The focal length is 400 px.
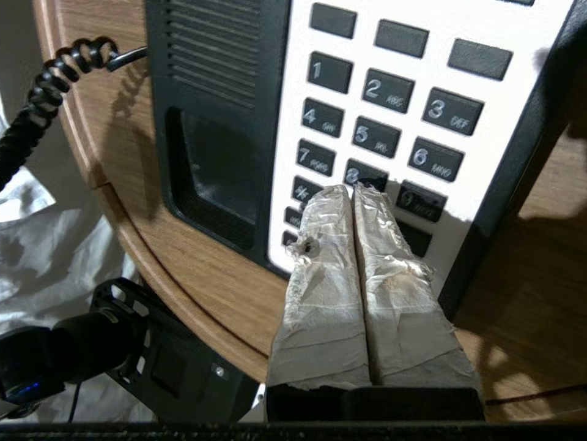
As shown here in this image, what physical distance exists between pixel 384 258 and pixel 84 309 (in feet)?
2.308

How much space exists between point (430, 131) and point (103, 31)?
22.0cm

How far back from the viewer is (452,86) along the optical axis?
10.7 centimetres

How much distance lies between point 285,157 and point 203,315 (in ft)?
0.527

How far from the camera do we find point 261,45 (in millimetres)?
133

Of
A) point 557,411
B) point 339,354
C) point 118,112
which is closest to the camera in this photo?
point 339,354

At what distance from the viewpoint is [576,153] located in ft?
0.395

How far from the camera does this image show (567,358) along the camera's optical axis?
0.480ft

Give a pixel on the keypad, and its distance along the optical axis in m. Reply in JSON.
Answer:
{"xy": [386, 116], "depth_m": 0.120}

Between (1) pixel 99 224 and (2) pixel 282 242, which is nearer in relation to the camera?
(2) pixel 282 242

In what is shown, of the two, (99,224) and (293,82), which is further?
(99,224)

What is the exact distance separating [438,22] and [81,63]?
0.610 feet

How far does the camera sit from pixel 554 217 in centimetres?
13.1

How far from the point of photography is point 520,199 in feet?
0.442

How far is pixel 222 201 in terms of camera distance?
0.195 metres

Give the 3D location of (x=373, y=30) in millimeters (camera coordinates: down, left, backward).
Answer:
(-54, -23, -112)

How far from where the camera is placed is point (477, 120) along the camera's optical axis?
10.7cm

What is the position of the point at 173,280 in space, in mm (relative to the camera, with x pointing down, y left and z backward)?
(43, 84, -283)
